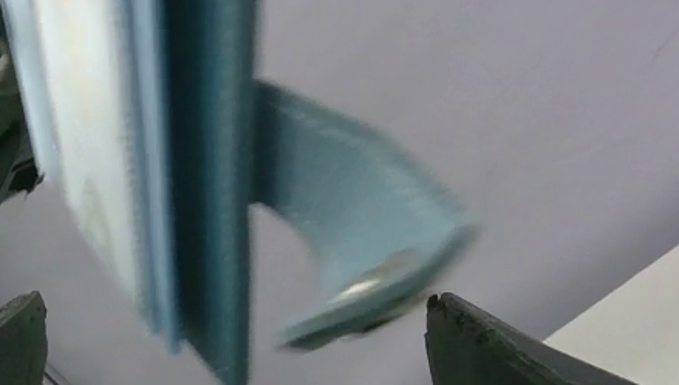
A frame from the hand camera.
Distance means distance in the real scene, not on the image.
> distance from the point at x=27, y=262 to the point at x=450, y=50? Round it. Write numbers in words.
twenty inches
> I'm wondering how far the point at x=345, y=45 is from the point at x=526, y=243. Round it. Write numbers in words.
ten inches
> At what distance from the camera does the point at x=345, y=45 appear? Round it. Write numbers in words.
twenty-six inches
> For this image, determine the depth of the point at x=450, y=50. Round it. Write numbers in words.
twenty-six inches
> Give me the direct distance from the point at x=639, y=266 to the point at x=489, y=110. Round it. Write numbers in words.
nine inches
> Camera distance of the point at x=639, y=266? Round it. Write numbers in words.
twenty-eight inches
